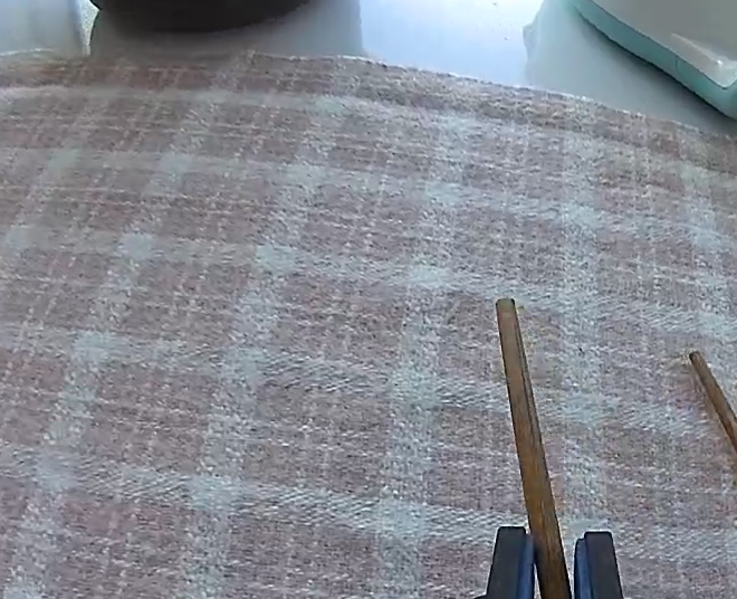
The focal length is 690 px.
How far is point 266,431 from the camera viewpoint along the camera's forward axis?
183 mm

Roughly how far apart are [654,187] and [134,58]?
0.748 ft

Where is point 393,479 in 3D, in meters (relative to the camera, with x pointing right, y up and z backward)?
(0.006, -0.047, -0.175)

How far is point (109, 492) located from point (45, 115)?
0.547ft

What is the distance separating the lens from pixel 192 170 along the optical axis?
23.9 cm

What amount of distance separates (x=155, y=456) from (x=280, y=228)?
8.4 centimetres

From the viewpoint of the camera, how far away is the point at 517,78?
283 millimetres

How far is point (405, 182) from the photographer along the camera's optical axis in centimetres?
23.8

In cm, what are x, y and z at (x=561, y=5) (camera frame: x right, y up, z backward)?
(9.2, 15.7, -32.9)

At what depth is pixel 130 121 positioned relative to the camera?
255 millimetres

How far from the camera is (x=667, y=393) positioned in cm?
19.2

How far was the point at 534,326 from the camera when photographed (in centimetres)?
20.5

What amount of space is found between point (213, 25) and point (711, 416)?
0.859 ft

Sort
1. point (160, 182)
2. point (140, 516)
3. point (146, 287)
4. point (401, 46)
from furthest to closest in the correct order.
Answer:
point (401, 46)
point (160, 182)
point (146, 287)
point (140, 516)

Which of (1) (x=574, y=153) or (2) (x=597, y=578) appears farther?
(1) (x=574, y=153)

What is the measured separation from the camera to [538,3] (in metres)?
0.33

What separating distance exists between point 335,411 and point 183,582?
0.06 metres

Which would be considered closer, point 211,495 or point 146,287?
point 211,495

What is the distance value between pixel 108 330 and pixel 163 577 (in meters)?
0.08

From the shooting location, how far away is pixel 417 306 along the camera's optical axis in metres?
0.21

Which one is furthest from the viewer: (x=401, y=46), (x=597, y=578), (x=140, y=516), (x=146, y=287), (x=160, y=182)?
(x=401, y=46)

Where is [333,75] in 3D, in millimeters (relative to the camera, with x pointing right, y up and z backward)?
(-18, 91, -273)

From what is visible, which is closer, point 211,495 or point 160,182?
point 211,495
